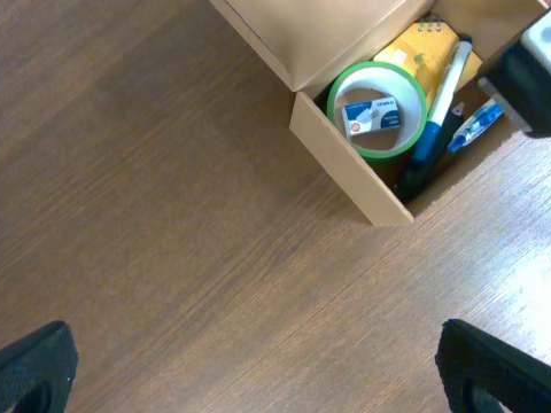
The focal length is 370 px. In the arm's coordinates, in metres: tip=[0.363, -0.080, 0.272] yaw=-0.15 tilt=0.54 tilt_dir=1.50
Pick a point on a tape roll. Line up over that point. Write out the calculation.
Tape roll: pixel (379, 76)
Where the gripper would land: (273, 264)
Gap right in the image ~ 0.101 m
Gap up in the image ~ 0.181 m
Image right, in the arm's axes = (cos(yaw), sin(yaw)) = (cos(-0.15), sin(-0.15)) = (0.989, -0.149)
Image up, in the arm's axes = (-sin(yaw), cos(yaw)) = (0.149, 0.989)
Move = gap right * image right + gap up * image up = 0.101 * (0.989, -0.149) + 0.181 * (0.149, 0.989) = (0.127, 0.164) m
New position = tip + move = (0.363, -0.080) + (0.127, 0.164) = (0.490, 0.084) m
Distance to move = sqrt(0.127**2 + 0.164**2) = 0.207 m
Lined up before moving (within 0.02 m)? 0.207 >= 0.02, so no
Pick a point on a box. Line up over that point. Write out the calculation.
Box: pixel (312, 36)
Where the gripper would land: (273, 264)
Gap right in the image ~ 0.032 m
Gap up in the image ~ 0.183 m
Image right, in the arm's axes = (cos(yaw), sin(yaw)) = (cos(-0.15), sin(-0.15)) = (0.989, -0.149)
Image up, in the arm's axes = (-sin(yaw), cos(yaw)) = (0.149, 0.989)
Move = gap right * image right + gap up * image up = 0.032 * (0.989, -0.149) + 0.183 * (0.149, 0.989) = (0.059, 0.176) m
New position = tip + move = (0.363, -0.080) + (0.059, 0.176) = (0.422, 0.096) m
Distance to move = sqrt(0.059**2 + 0.176**2) = 0.186 m
Lined up before moving (within 0.02 m)? 0.186 >= 0.02, so no
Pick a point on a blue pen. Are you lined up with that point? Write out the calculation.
Blue pen: pixel (445, 93)
Where the gripper would land: (273, 264)
Gap right in the image ~ 0.159 m
Gap up in the image ~ 0.160 m
Image right, in the arm's axes = (cos(yaw), sin(yaw)) = (cos(-0.15), sin(-0.15)) = (0.989, -0.149)
Image up, in the arm's axes = (-sin(yaw), cos(yaw)) = (0.149, 0.989)
Move = gap right * image right + gap up * image up = 0.159 * (0.989, -0.149) + 0.160 * (0.149, 0.989) = (0.181, 0.135) m
New position = tip + move = (0.363, -0.080) + (0.181, 0.135) = (0.544, 0.055) m
Distance to move = sqrt(0.181**2 + 0.135**2) = 0.226 m
Lined up (within 0.02 m)? 0.226 >= 0.02, so no
